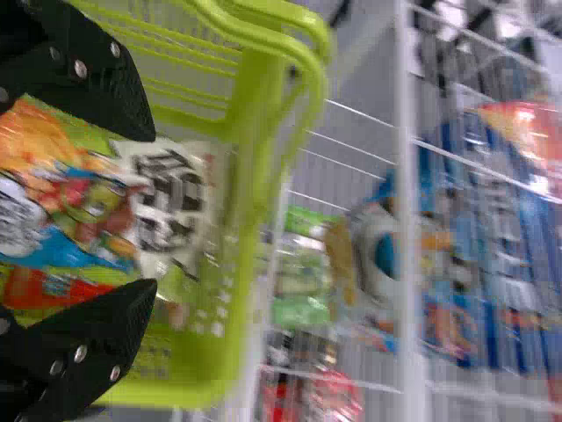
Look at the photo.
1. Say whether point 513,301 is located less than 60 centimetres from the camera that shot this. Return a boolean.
true
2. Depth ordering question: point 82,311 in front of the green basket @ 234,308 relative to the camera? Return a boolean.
true
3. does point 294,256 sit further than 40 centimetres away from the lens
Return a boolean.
true
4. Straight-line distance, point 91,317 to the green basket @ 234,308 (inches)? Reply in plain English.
Going straight from point 91,317 to the green basket @ 234,308 covers 4.4 inches.
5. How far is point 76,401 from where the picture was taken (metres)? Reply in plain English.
From where the picture was taken, point 76,401 is about 0.112 metres away.
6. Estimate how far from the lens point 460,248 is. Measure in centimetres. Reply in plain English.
In this image, the depth of point 460,248 is roughly 34.2 centimetres.
